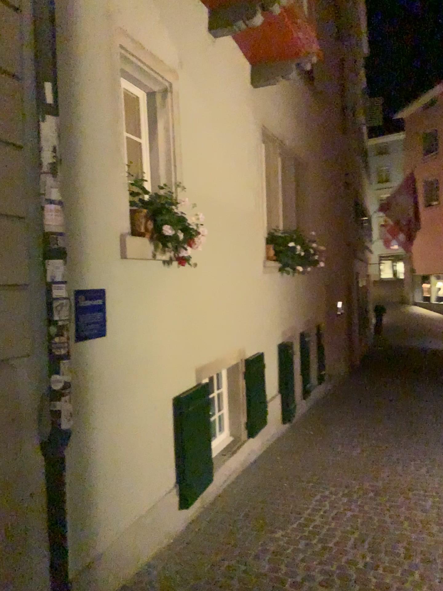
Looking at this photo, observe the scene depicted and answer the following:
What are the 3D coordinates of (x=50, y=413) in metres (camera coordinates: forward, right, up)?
(2.35, -0.81, -0.59)

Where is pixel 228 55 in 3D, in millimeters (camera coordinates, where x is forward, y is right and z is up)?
(4816, 77, 2279)

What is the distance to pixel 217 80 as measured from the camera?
14.9ft

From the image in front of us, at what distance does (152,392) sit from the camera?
330 cm

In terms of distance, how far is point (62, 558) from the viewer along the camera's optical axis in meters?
2.42

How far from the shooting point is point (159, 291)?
3.41 m

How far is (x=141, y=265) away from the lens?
3.17 metres

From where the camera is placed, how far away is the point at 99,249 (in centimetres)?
280

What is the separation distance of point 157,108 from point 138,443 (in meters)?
2.33

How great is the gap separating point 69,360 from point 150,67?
6.99 ft

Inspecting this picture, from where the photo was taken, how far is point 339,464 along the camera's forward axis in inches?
193

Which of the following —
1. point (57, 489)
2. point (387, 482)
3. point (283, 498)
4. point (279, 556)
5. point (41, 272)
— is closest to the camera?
point (41, 272)

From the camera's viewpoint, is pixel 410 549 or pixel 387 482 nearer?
pixel 410 549

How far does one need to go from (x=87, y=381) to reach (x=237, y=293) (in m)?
2.47

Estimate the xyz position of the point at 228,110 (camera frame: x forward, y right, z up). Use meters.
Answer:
(4.81, 0.08, 1.74)

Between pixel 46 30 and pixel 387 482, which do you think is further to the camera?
pixel 387 482

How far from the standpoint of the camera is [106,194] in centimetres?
287

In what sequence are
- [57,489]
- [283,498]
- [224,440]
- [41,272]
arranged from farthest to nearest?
[224,440]
[283,498]
[57,489]
[41,272]

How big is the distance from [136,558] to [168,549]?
0.34m

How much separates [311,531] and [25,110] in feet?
10.7

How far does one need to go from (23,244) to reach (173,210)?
1.20m

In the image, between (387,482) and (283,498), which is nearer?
(283,498)

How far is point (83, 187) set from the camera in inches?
106
